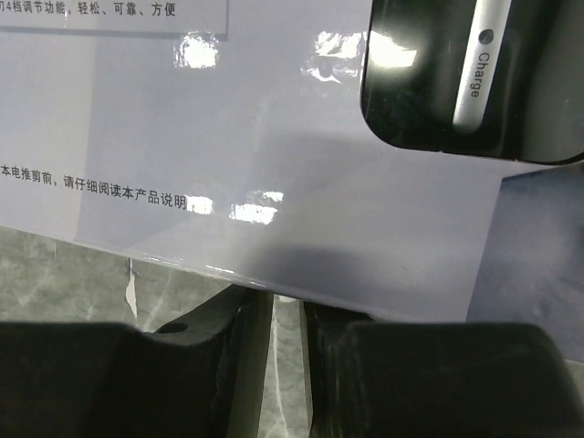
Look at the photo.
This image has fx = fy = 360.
For pixel [520, 104] versus pixel [100, 24], the deeper object is pixel [100, 24].
The estimated depth of pixel [295, 50] from the camera is 0.080 m.
Given pixel [224, 340] and pixel [222, 36], the farther one from the lens is pixel [222, 36].
The depth of pixel [31, 106] is 0.106 m.
A straight line from pixel [100, 24] to pixel [31, 106] would be 0.035 m long.
